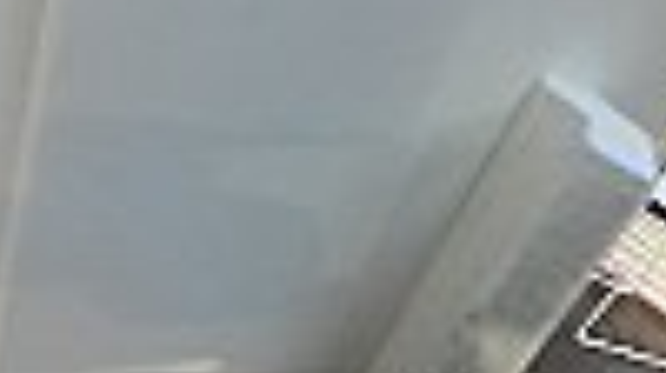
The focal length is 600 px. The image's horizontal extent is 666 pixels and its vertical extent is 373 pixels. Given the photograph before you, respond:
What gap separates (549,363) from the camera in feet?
6.212

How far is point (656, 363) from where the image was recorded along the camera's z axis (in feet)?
7.101

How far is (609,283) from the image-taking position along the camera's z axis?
2531 millimetres

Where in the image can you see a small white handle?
[529, 236]

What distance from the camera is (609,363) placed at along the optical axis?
6.694ft
